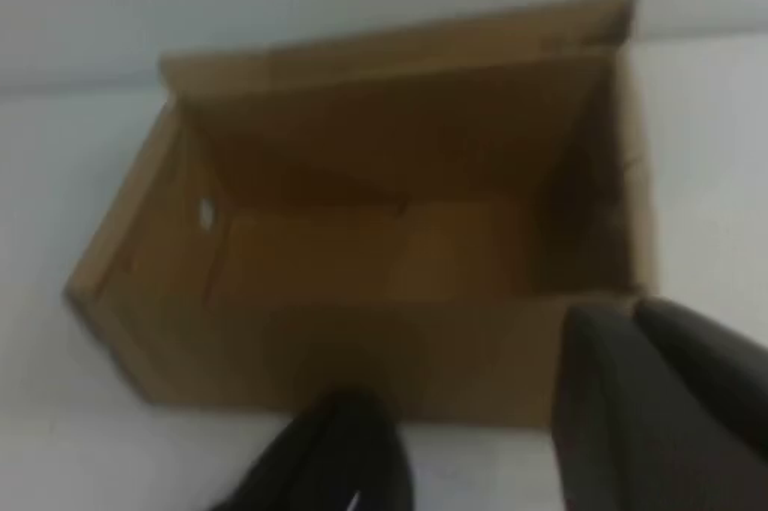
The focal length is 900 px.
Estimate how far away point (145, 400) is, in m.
0.598
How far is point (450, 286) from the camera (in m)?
0.611
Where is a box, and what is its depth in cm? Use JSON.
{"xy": [382, 212], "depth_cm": 68.8}
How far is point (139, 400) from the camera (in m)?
0.622
